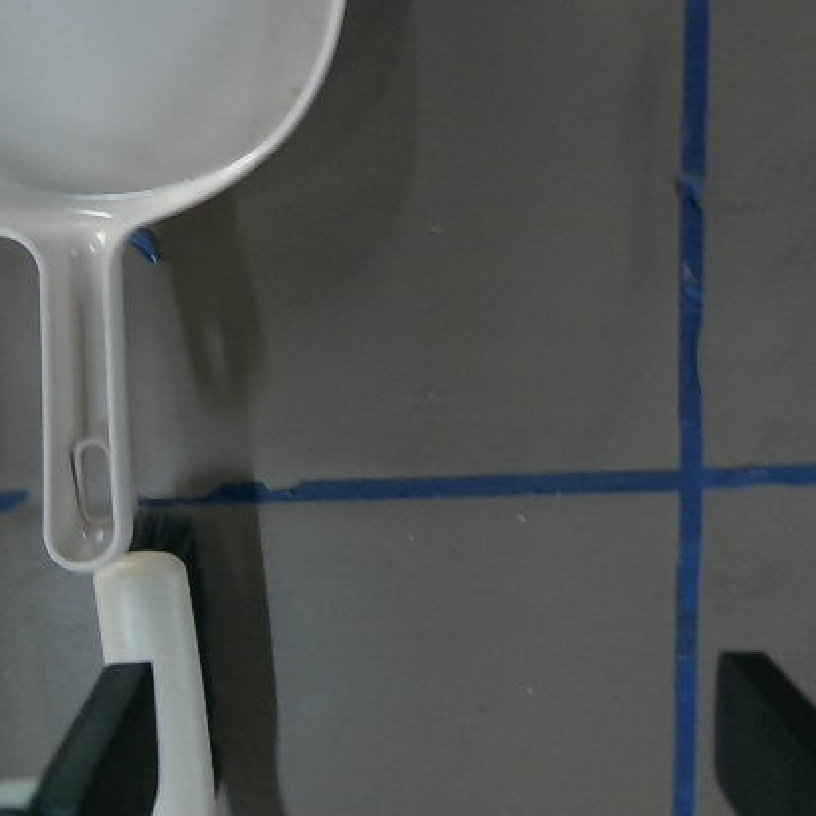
In the wrist view, how should the gripper be shifted to sit in line with the cream plastic dustpan? Give it in millimetres. No need to be exact. Number only. Positive means right and up. Answer: [-147, 157]
i need the depth for the cream plastic dustpan
Give it in millimetres. No need to be exact. Number only. Answer: 399
